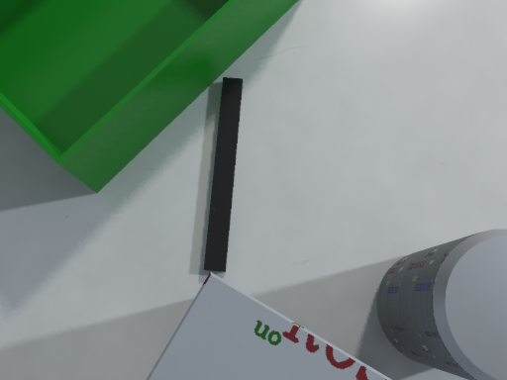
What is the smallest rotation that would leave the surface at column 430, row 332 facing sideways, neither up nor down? 0 degrees.
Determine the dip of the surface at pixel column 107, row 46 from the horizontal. 0 degrees.
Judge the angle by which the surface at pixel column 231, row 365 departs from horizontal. 0 degrees.
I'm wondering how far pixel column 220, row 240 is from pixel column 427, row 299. 0.14 metres.
